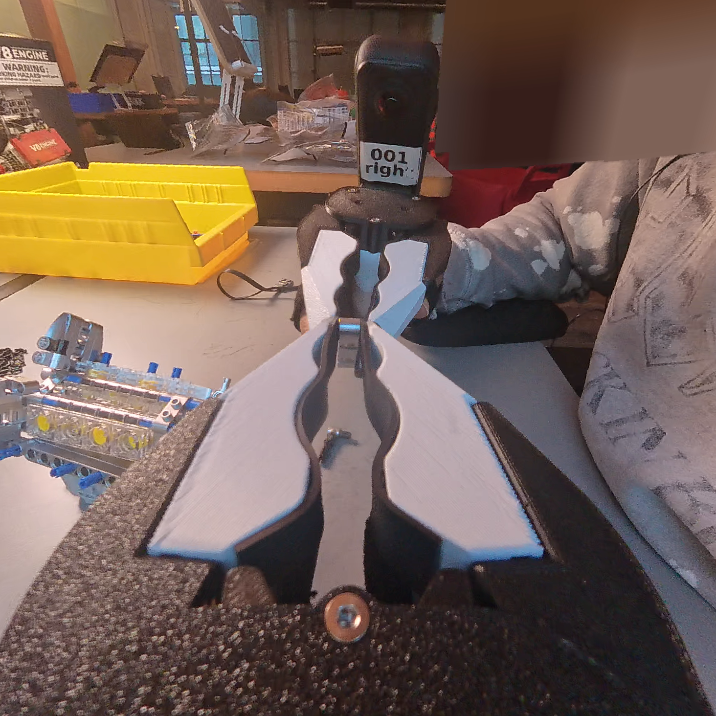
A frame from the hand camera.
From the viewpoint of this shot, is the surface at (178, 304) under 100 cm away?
Yes.
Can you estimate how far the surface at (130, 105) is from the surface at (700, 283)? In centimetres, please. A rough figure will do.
Around 386 cm.
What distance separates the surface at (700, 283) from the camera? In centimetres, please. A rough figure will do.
Around 23 cm.
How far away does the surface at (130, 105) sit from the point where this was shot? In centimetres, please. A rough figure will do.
Around 301 cm.
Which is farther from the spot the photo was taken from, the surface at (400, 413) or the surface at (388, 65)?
The surface at (388, 65).
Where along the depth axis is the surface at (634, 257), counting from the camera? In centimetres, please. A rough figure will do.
Around 29 cm.
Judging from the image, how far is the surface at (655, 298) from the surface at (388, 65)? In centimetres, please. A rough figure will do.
Around 21 cm.
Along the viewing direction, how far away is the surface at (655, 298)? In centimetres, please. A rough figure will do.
Around 25 cm.
